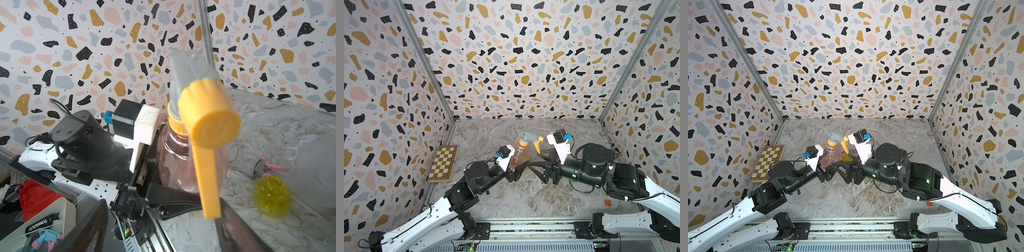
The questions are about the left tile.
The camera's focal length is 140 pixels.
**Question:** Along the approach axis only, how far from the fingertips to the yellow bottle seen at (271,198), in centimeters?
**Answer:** 17.5

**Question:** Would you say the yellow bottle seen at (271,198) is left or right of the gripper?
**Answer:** right

